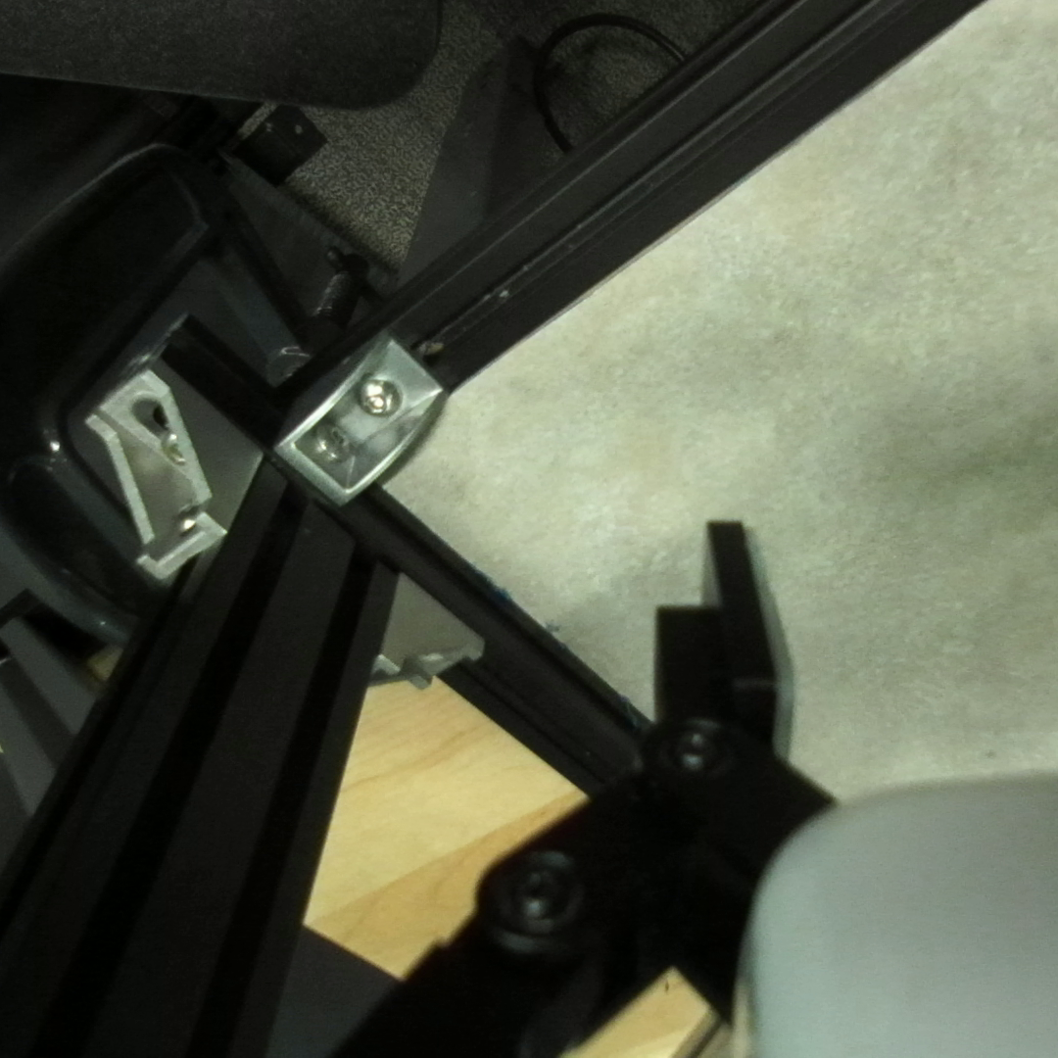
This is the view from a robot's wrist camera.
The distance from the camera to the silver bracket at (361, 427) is 22.6 cm.
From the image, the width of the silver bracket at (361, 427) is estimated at 2.2 cm.
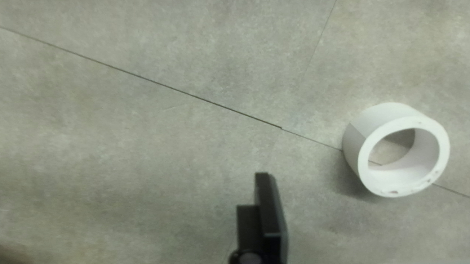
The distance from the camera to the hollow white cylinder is 30.0 cm.
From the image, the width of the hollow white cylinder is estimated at 6.3 cm.
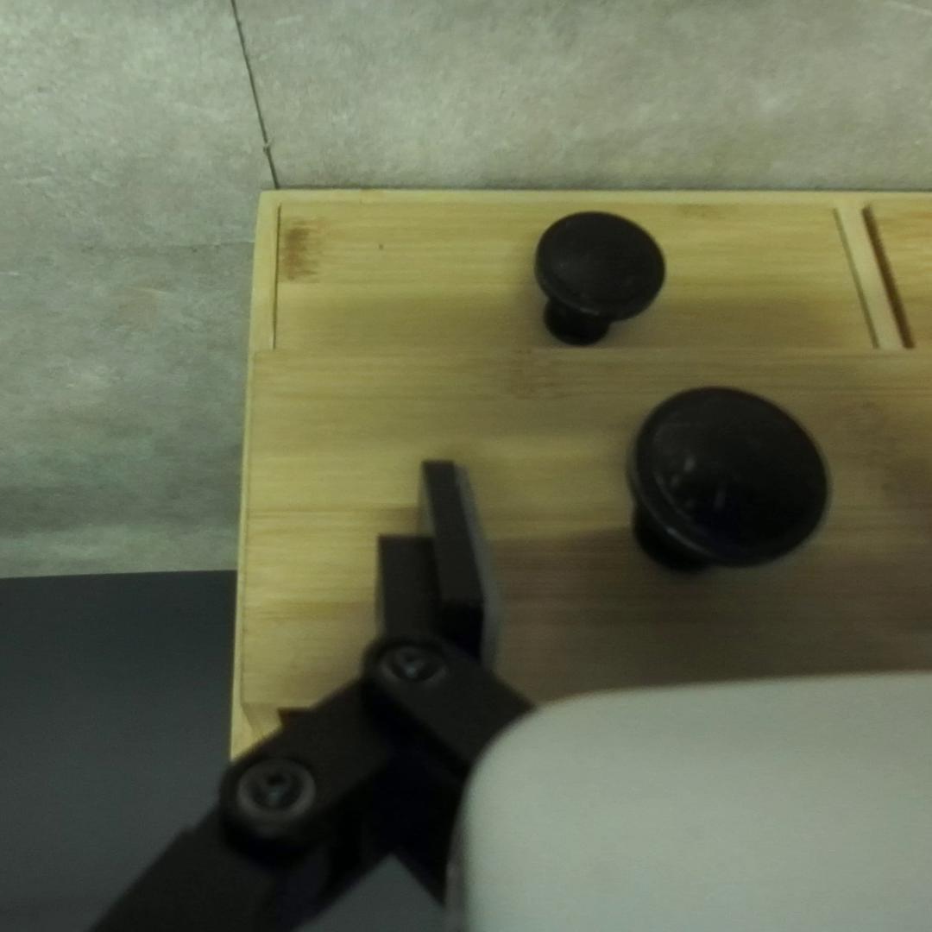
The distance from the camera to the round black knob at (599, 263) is 21.9 cm.
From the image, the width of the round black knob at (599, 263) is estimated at 2.9 cm.
